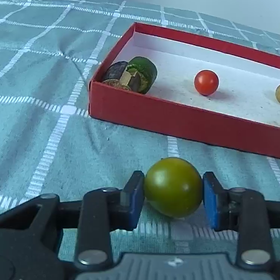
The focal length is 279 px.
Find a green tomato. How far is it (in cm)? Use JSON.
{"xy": [173, 186], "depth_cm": 13.6}
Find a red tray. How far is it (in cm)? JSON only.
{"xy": [220, 130], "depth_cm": 21.7}
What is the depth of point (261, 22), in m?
1.108
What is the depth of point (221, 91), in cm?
31.4
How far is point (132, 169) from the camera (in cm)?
18.8
